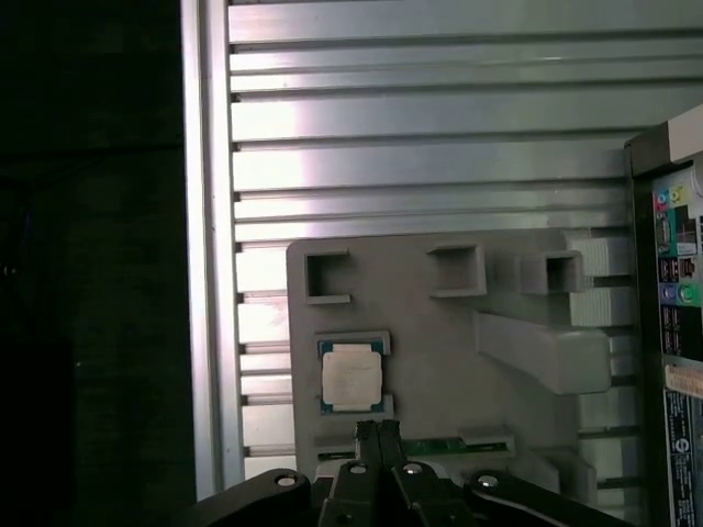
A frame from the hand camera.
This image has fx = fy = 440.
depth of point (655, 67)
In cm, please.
34.7 centimetres or so.
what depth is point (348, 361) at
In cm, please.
It's about 31.8 centimetres away.
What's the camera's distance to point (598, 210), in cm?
The depth is 34.5 centimetres.
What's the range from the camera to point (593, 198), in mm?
I'd say 345 millimetres.
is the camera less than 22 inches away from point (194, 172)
Yes.
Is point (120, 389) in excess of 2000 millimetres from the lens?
No.
